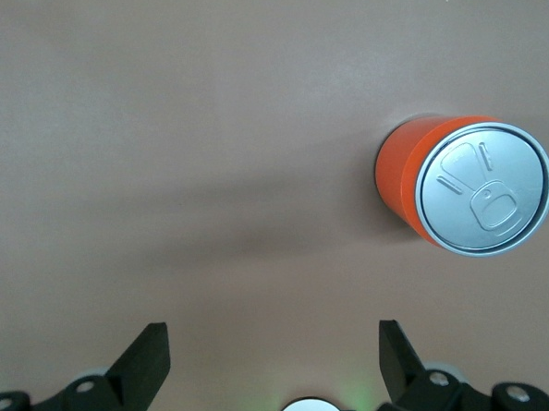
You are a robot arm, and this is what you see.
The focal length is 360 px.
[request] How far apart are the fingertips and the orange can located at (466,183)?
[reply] approximately 35cm
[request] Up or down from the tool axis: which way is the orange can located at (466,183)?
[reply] up
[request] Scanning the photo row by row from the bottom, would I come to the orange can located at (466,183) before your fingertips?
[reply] no
